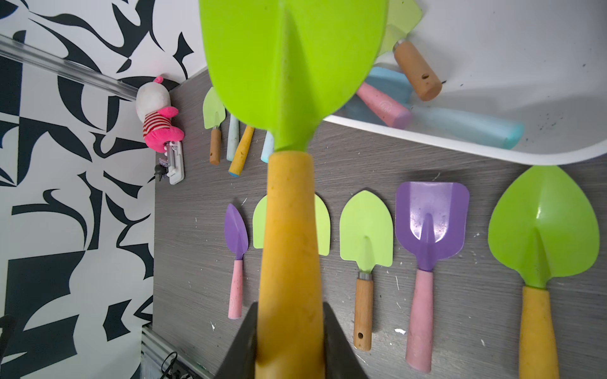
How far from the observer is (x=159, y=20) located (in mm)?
459

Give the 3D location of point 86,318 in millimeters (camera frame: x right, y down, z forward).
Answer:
(-595, 344, 613)

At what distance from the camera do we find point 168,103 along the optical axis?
2.025ft

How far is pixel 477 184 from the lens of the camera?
235 mm

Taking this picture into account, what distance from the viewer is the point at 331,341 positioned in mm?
64

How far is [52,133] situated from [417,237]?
88.5 centimetres

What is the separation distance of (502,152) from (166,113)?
68.3 centimetres

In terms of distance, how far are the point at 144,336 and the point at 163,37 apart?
844mm

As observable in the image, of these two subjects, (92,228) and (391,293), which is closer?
(391,293)

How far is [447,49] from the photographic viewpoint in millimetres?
255

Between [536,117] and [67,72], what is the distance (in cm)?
96.7

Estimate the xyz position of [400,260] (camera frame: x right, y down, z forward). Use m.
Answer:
(0.142, 0.085, 0.279)

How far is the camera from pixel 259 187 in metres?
0.440

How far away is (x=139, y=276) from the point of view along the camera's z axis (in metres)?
0.719

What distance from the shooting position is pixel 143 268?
72.9 cm

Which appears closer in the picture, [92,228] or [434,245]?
[434,245]

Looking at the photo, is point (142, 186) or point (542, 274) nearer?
point (542, 274)
